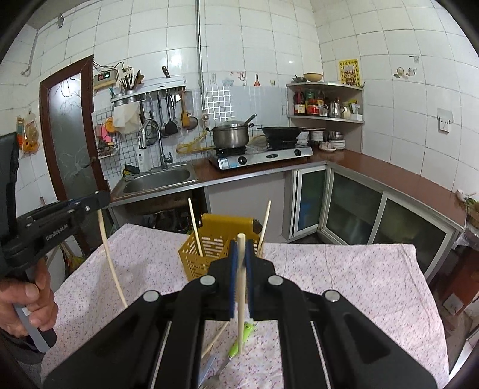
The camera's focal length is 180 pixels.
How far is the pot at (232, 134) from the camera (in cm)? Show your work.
True size ≈ 18.2 cm
Edges: (232, 120), (239, 147)
Size in pixels = √((239 − 232)² + (147 − 120)²) = 28 px
Depth = focal length × true size ÷ size in pixels = 180 × 18.2 ÷ 28 = 117.0 cm
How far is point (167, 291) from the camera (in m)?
0.37
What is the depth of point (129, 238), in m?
0.55
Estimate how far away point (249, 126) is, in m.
1.20
